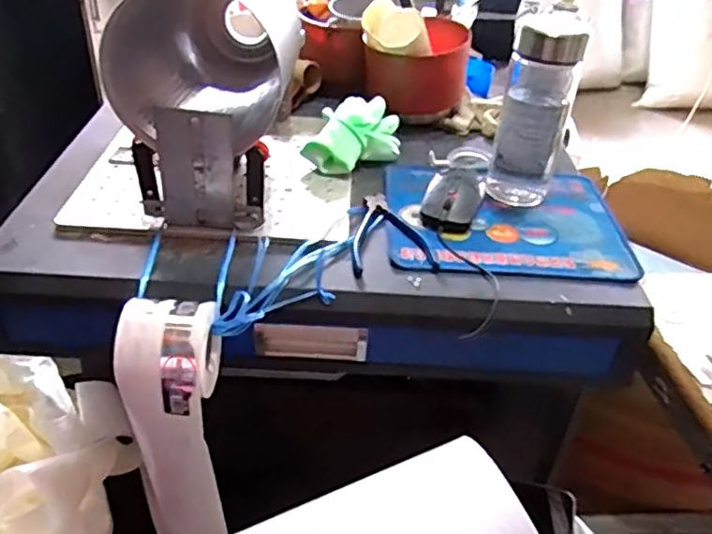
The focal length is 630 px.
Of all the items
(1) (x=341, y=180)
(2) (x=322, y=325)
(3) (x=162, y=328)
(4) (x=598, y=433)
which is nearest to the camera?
(3) (x=162, y=328)

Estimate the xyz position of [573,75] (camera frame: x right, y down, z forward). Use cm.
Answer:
(22.6, -19.9, 65.6)

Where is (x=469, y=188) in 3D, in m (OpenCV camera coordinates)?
(0.127, -0.087, 0.704)

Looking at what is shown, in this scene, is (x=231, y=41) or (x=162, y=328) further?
(x=231, y=41)

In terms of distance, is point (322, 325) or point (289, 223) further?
point (289, 223)

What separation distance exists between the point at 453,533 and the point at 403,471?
0.177 feet

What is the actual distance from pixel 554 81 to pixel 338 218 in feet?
0.89

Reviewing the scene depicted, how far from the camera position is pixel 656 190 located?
1.32 metres

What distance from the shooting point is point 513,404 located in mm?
881

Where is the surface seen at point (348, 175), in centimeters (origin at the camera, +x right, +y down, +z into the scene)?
(-0.8, -10.9, 75.3)

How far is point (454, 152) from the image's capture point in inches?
32.56

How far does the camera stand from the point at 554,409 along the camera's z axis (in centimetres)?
87.3

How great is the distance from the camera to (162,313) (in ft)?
1.77

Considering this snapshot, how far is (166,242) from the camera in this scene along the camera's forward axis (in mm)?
630

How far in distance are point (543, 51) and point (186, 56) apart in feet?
1.34

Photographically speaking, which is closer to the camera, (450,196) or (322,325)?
(322,325)

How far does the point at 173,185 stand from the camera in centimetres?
62.2

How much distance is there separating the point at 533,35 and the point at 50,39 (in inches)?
58.48

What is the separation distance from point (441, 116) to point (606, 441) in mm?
545

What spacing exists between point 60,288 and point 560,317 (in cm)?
47.3

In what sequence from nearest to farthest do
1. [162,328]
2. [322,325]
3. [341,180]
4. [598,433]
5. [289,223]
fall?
[162,328]
[322,325]
[289,223]
[341,180]
[598,433]

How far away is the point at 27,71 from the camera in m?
1.69

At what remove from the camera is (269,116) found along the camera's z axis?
1.900 ft
